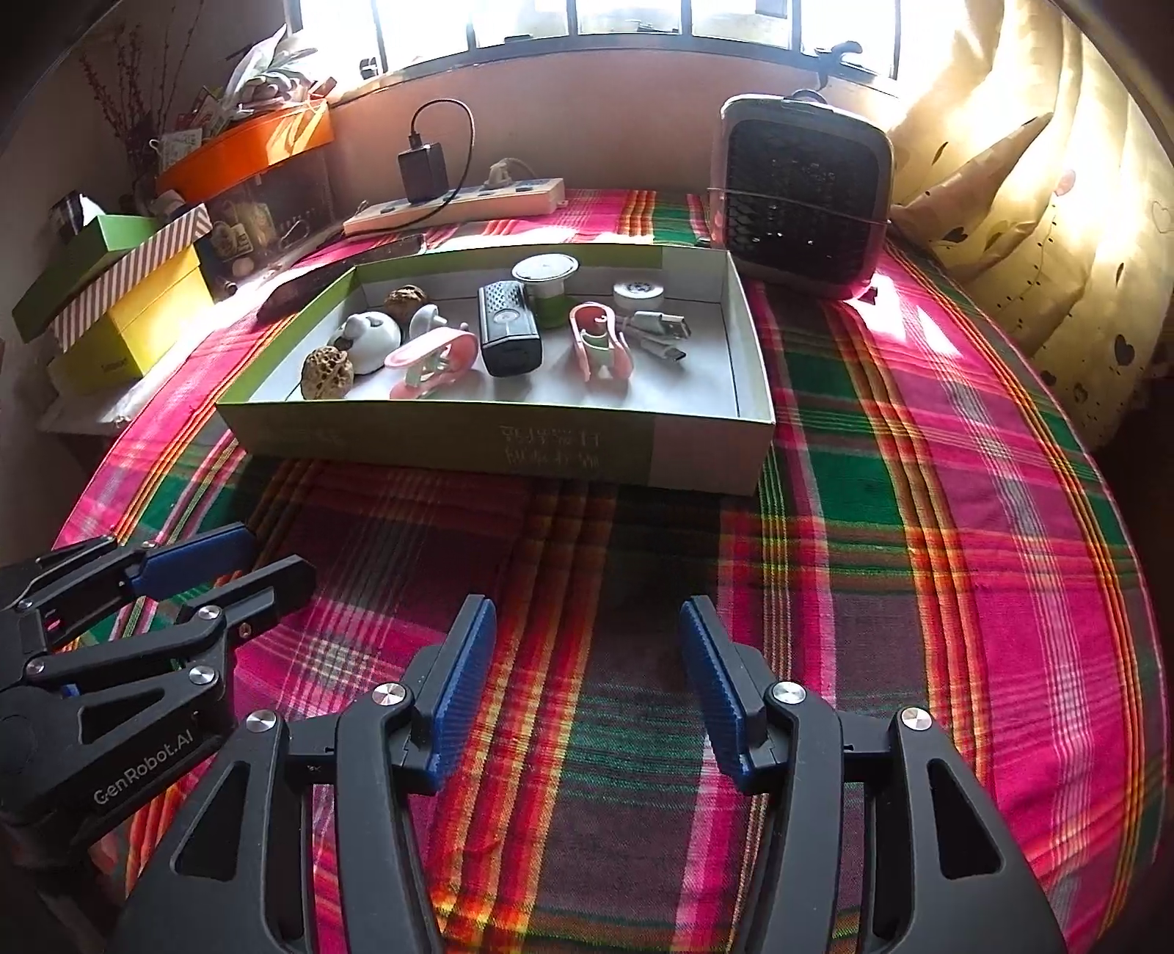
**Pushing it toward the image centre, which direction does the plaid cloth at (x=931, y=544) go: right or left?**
left

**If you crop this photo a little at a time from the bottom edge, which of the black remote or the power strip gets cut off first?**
the black remote

